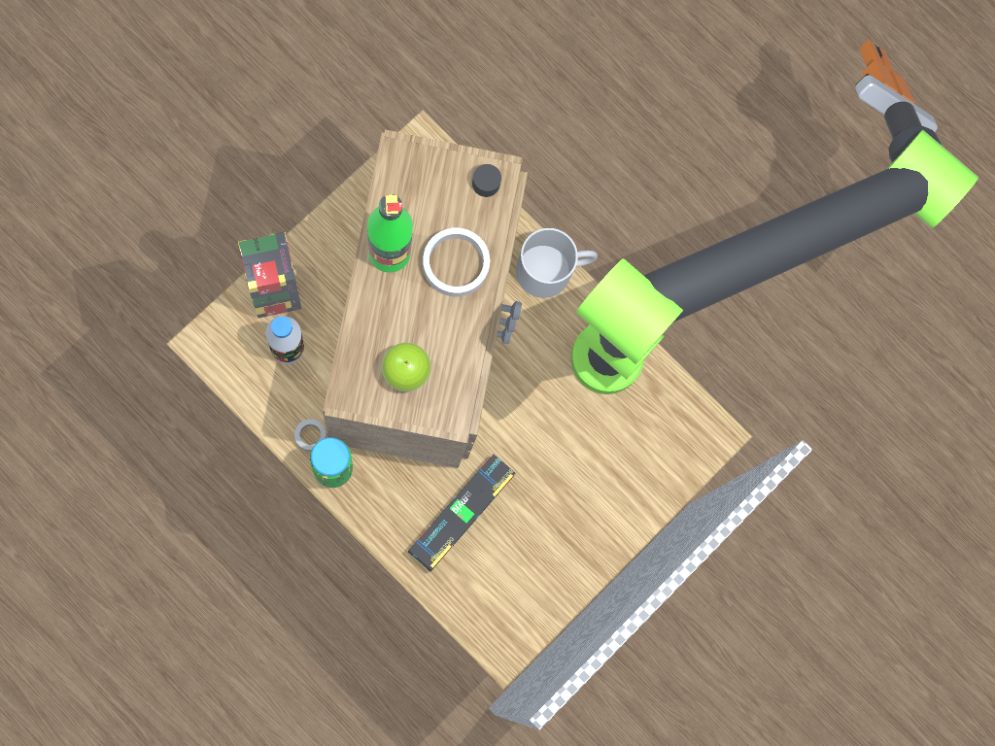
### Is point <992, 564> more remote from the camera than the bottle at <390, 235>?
yes

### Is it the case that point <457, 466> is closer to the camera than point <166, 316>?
yes

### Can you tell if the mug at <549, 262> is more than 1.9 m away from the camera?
yes

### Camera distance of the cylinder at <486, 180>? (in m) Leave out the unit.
2.30

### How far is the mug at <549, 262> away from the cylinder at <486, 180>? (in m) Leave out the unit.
0.33

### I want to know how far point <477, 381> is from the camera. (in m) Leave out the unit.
2.28

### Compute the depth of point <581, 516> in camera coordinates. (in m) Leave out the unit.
2.53

